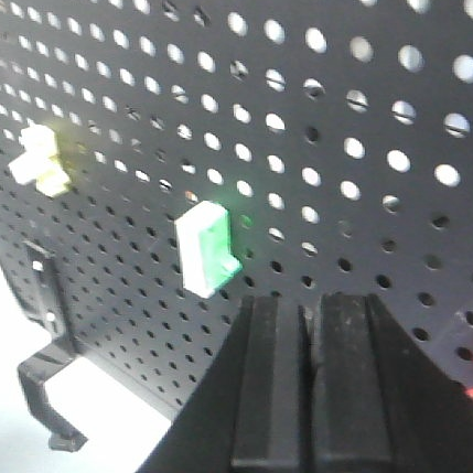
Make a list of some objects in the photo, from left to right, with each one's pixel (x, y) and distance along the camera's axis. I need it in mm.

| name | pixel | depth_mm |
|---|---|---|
| black metal bracket | [34, 373] | 404 |
| green plastic block | [207, 261] | 233 |

